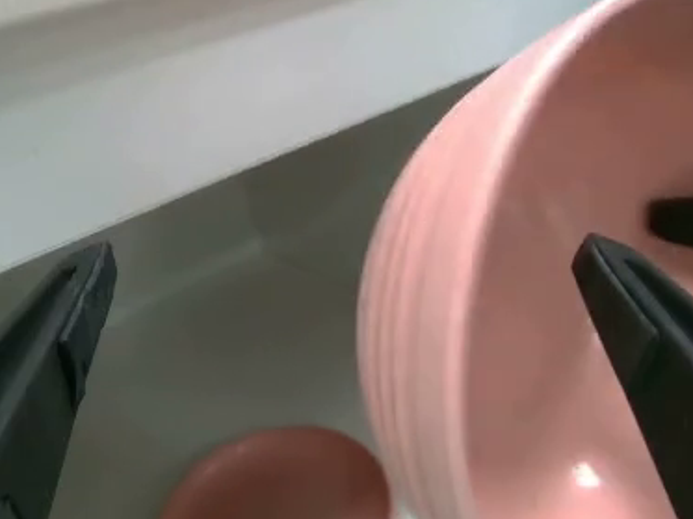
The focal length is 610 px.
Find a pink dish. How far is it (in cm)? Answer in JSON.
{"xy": [272, 512], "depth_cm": 43.2}
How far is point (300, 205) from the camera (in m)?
0.687
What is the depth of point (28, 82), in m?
0.155
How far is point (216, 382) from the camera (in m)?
0.590
